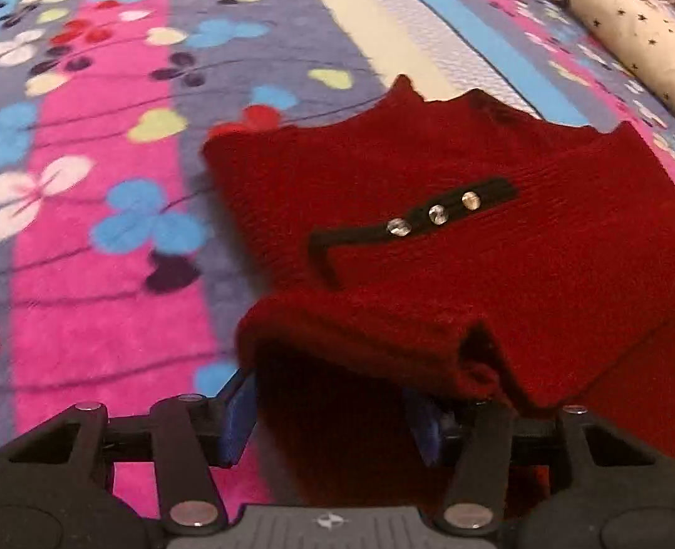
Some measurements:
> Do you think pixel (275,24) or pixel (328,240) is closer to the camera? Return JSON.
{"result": "pixel (328,240)"}
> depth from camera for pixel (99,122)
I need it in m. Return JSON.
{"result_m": 0.307}
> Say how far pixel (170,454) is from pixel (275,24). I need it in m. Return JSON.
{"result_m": 0.504}
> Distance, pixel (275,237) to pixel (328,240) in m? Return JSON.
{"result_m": 0.028}
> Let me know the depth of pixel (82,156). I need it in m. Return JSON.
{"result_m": 0.281}
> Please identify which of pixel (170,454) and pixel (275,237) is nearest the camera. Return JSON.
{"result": "pixel (170,454)"}
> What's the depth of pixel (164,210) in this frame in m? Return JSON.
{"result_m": 0.272}
